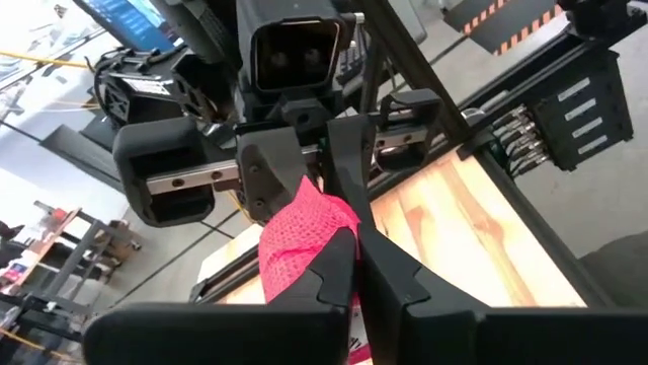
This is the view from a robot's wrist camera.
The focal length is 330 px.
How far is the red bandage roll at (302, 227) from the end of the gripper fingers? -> 0.9 in
